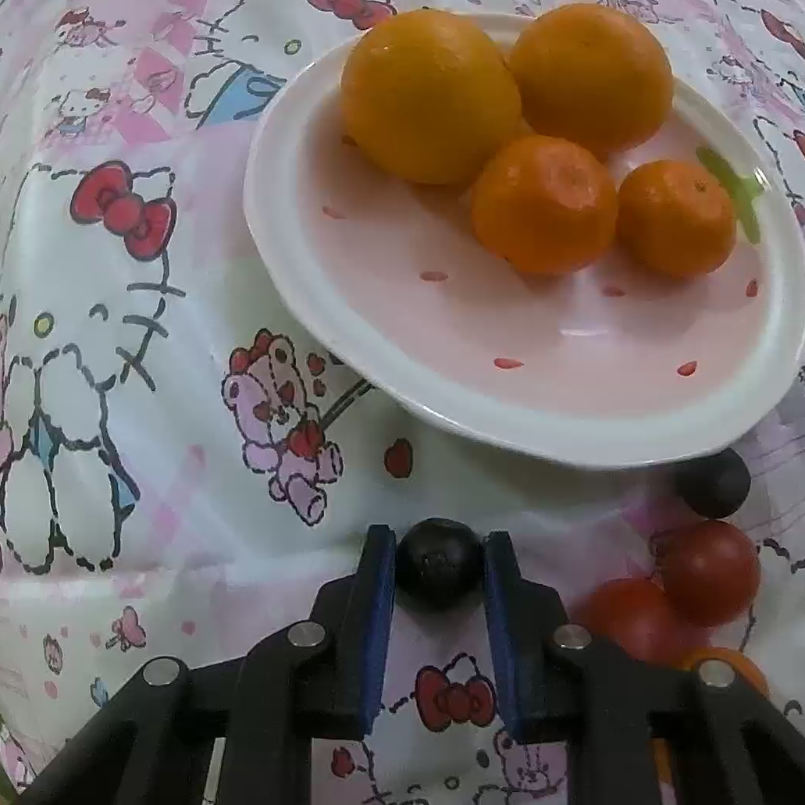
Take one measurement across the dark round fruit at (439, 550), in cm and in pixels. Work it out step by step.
Real size ≈ 2.4 cm
Opposite edges: (439, 518), (439, 610)
Size in the image = 610 - 518 = 92 px
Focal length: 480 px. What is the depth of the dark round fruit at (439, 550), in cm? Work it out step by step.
Distance = focal length · real size / size in the image = 480 · 2.4 / 92 = 12.5 cm
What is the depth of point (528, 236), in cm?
12.1
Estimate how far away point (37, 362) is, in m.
0.102
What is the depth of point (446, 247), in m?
0.146
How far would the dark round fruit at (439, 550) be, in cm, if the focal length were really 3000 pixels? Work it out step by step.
Distance = focal length · real size / size in the image = 3000 · 2.4 / 92 = 78.3 cm
